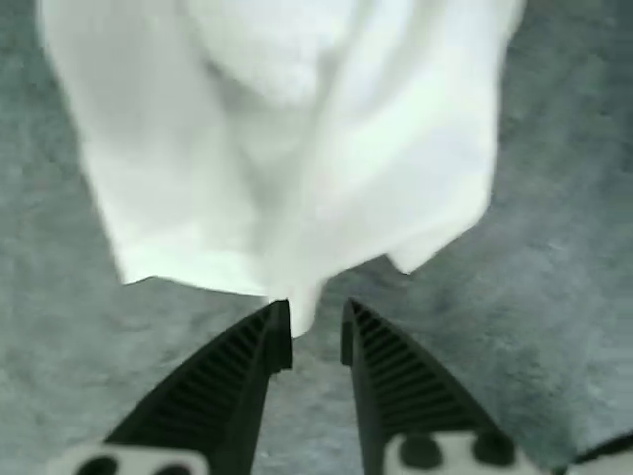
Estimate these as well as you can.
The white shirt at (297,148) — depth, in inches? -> The depth is 7.0 inches.
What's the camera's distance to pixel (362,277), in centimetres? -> That's 20.8 centimetres.
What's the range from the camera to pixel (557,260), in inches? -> Close to 7.9 inches.
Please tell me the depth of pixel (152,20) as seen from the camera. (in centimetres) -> Close to 17.5 centimetres.
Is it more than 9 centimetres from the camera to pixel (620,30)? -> yes
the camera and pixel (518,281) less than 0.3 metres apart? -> yes
